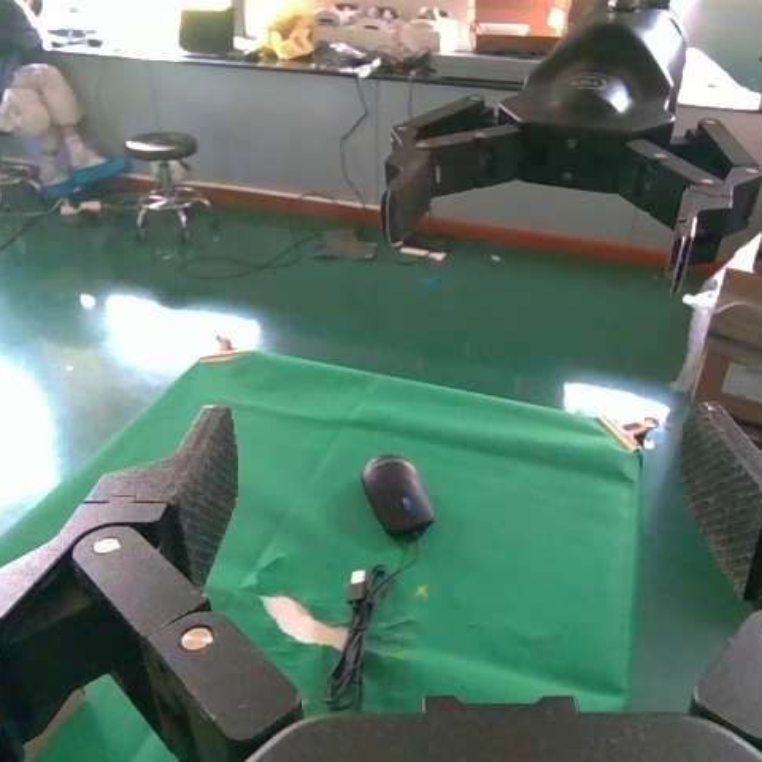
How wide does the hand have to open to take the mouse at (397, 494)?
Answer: 5.9 centimetres.
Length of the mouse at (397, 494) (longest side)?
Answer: 9.2 centimetres.
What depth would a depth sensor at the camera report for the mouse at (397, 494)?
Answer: 70.9 centimetres.
